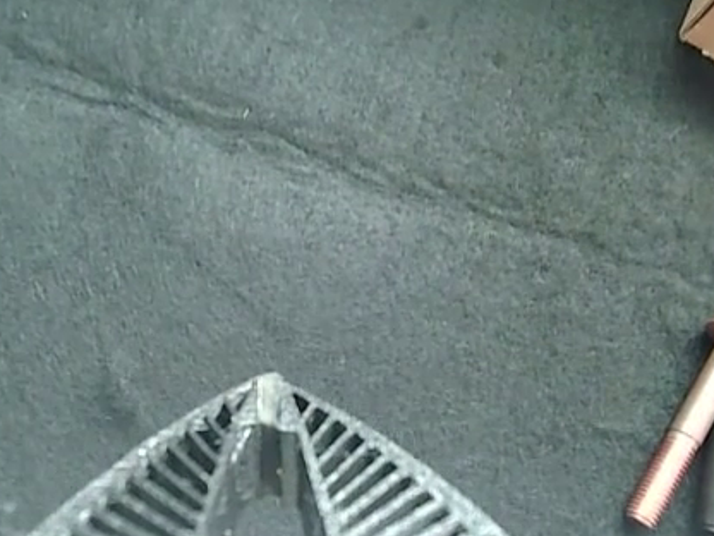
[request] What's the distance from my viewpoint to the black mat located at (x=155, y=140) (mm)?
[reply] Approximately 221 millimetres
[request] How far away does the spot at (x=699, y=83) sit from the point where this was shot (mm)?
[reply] Approximately 255 millimetres
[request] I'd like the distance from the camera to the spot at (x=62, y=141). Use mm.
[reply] Approximately 216 millimetres
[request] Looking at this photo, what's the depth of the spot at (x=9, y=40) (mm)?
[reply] Approximately 221 millimetres
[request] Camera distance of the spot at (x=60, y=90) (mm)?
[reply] Approximately 220 millimetres
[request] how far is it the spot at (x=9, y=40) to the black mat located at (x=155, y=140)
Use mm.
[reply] Approximately 50 millimetres
